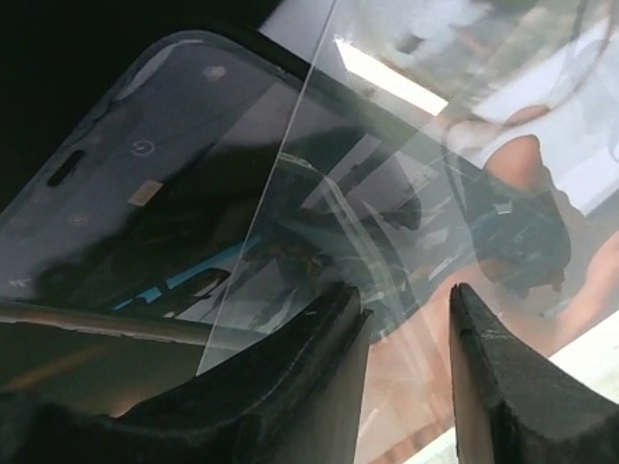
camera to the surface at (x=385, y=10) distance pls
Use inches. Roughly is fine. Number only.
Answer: 4
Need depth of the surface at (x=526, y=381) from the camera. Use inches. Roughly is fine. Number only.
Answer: 3
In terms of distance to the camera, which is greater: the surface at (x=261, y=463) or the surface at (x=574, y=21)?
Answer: surface at (x=574, y=21)
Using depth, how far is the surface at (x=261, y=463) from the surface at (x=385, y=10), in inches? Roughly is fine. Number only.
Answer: 3
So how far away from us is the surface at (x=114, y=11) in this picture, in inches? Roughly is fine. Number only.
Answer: 3
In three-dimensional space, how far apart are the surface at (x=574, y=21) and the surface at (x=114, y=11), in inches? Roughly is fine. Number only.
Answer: 3
